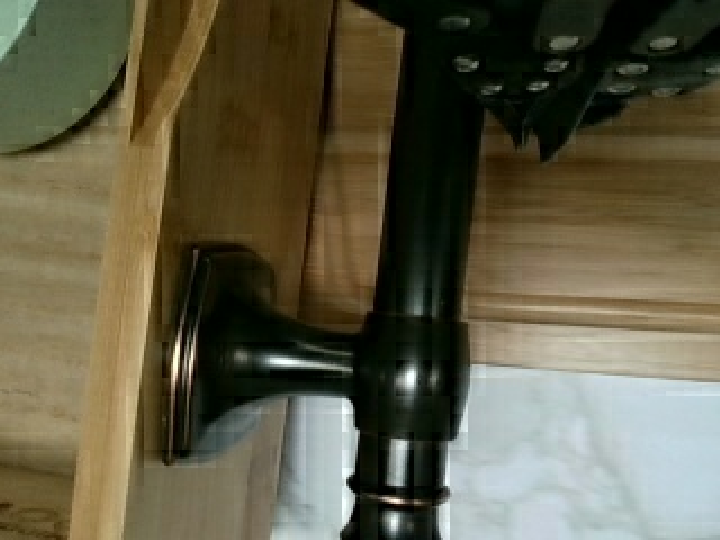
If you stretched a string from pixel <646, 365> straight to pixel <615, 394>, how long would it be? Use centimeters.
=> About 1.8cm, straight-line.
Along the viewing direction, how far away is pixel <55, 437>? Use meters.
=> I'd say 0.252m.
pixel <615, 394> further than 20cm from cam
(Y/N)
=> Y
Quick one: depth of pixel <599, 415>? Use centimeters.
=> Close to 23.7cm.
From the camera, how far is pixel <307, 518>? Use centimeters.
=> 25.8cm.
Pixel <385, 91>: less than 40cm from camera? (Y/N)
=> Y
